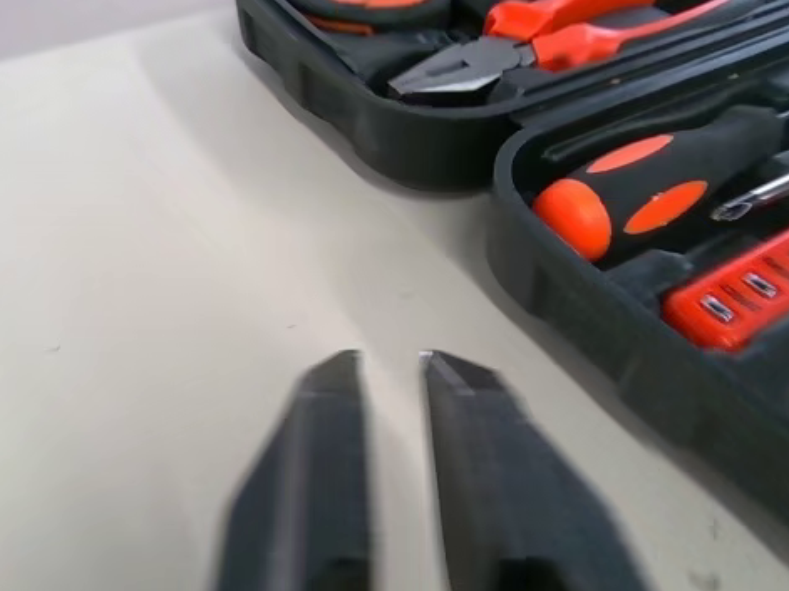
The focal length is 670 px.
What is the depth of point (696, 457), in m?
0.136
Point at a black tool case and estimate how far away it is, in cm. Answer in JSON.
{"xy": [737, 409], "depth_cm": 12.2}
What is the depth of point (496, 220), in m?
0.161
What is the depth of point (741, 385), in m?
0.122
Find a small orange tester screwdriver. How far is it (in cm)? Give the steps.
Position in the image: (612, 205)
Edge pixels: (642, 139), (684, 214)
Apparent span = √((684 − 642)² + (214 − 139)²) = 86 px
Real span ≈ 2.2 cm
Distance = focal length × real span / apparent span = 670 × 2.2 / 86 = 17.1 cm
